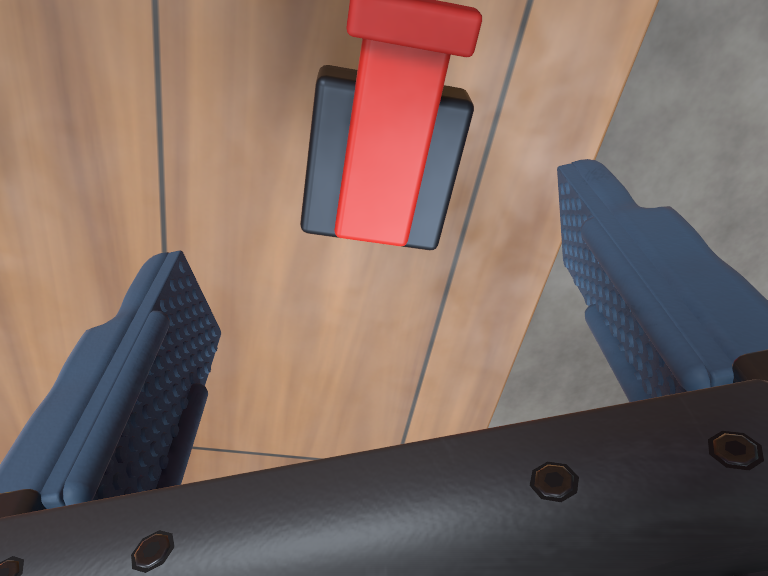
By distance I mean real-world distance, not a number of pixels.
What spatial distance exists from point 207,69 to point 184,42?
13 millimetres

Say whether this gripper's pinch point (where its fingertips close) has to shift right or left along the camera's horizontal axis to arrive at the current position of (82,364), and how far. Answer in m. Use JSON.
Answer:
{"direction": "left", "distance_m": 0.057}

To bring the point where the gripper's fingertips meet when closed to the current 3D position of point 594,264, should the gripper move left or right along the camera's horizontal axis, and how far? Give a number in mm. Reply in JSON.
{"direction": "right", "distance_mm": 47}

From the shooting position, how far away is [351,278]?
0.294 metres

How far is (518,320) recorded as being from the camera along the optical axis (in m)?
0.313

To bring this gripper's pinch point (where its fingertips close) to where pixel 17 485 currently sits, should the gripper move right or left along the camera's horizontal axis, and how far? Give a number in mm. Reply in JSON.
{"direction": "left", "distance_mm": 54}

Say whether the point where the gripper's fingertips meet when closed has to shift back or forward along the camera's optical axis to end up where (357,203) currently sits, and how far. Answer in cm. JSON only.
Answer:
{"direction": "forward", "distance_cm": 4.1}

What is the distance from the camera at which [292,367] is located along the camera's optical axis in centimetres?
32.7

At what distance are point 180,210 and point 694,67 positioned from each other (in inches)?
37.59

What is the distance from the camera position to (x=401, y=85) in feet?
0.569

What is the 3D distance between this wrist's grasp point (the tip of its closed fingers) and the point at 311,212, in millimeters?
55

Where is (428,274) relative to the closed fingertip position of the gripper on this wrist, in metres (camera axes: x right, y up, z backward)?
(0.024, -0.002, -0.141)

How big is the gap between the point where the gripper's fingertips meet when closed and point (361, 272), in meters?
0.139

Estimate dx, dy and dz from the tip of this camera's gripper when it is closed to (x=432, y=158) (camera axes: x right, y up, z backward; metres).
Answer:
(0.018, 0.033, -0.038)

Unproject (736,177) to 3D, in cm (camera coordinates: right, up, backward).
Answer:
(63.5, 19.9, -105.8)

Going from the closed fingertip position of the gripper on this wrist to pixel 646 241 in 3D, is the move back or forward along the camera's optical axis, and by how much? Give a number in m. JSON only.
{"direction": "back", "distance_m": 0.048}

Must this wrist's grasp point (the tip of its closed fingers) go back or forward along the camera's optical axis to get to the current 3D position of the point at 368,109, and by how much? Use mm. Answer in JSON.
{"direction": "forward", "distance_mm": 24}

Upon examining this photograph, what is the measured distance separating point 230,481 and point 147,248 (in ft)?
0.775

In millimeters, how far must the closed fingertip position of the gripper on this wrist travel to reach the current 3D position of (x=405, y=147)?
48

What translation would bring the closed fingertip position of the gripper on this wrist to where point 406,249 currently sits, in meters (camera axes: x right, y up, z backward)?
(0.013, 0.010, -0.132)
